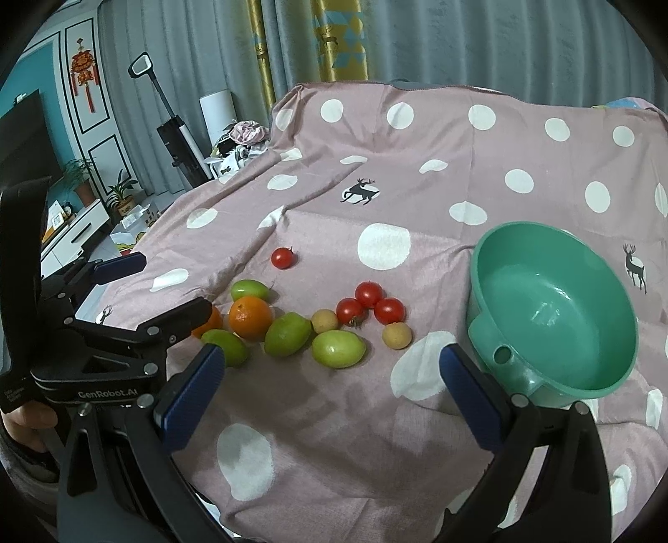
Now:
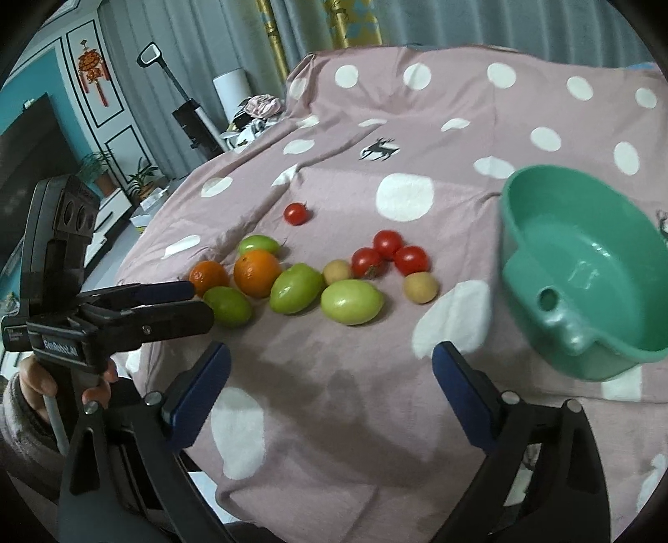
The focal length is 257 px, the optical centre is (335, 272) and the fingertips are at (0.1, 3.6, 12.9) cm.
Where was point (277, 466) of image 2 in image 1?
[283, 488]
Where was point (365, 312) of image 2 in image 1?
[350, 358]
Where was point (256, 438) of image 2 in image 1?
[265, 466]
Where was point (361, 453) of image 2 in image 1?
[355, 474]
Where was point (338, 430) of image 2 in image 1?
[333, 456]
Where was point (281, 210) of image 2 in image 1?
[268, 253]
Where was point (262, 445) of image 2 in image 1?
[271, 472]
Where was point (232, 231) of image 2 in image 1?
[223, 273]
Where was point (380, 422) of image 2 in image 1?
[368, 450]
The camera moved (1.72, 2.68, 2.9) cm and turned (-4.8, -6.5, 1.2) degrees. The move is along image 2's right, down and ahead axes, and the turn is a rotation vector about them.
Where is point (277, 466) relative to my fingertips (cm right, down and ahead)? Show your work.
Match in image 1: (283, 488)
Lens distortion: noticeable, but triangulation still works here
Without the rotation = (283, 488) rotated by (4.8, 6.5, -1.2) degrees = (319, 451)
Parallax in x = 319 - 277 = 42 px
Pixels from centre = 319 - 335 = -16 px
Depth = (focal length * move right - pixels from centre * move ahead) / parallax = (257 * 1.72 - (-16) * 2.9) / 42 = (442.04 - (-46.4)) / 42 = 488.44 / 42 = 11.6 cm
Right of the camera ~ -3.4 cm
Down from the camera ~ 11.4 cm
From the fingertips = (right, down, depth) - fingertips = (-3.4, 11.4, 11.6) - (0.1, 3.6, 12.9) = (-3.5, 7.8, -1.3) cm
Between the fingers? no
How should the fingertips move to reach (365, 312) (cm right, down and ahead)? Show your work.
Match in image 1: (350, 358)
Lens distortion: too large to triangulate
Depth by eye ~ 18.5 cm
Right of the camera = (x - centre x) * depth / focal length = (365 - 335) * 18.5 / 257 = 2.2 cm
Down from the camera = (y - centre y) * depth / focal length = (312 - 272) * 18.5 / 257 = 2.9 cm
From the fingertips = (right, down, depth) - fingertips = (2.2, 2.9, 18.5) - (0.1, 3.6, 12.9) = (2.1, -0.7, 5.6) cm
Between the fingers? no
